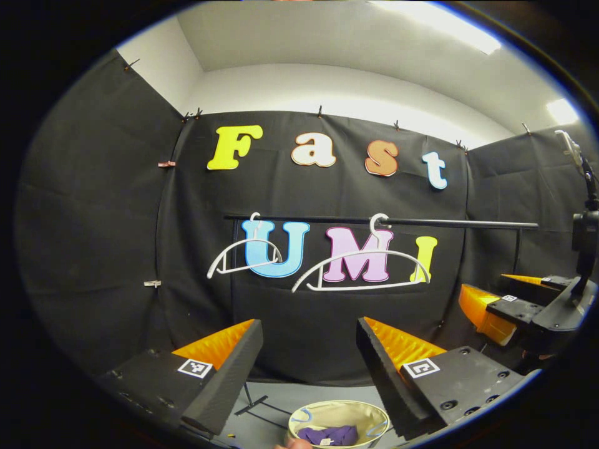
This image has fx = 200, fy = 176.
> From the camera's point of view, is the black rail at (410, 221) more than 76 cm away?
Nope.
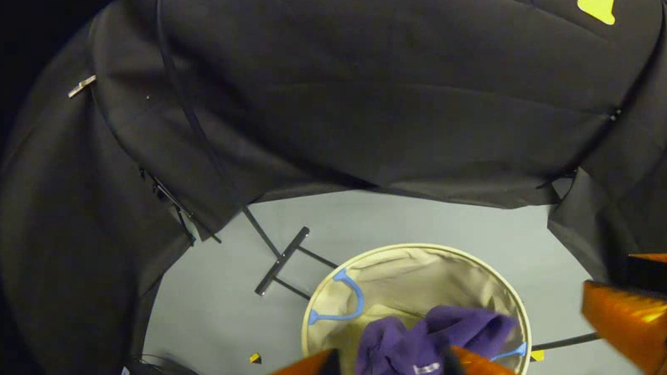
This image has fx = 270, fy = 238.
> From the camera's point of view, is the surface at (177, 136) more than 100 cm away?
Nope.
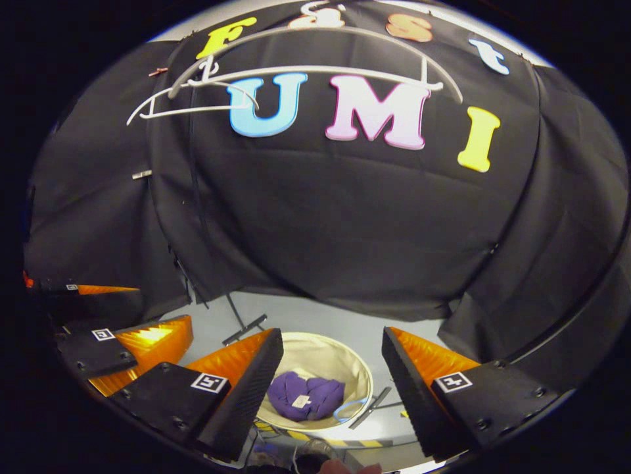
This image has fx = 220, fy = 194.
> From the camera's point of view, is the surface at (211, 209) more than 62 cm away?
Yep.
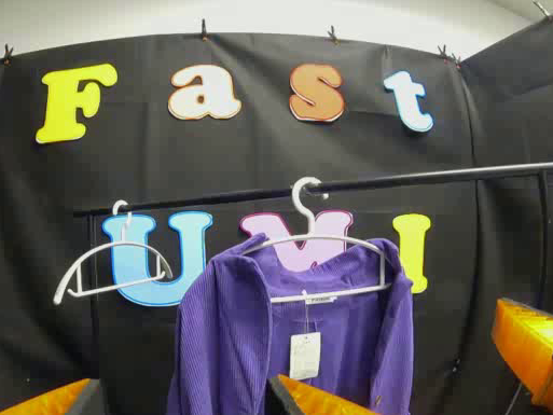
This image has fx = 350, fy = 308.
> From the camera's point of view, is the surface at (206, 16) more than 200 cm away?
Nope.
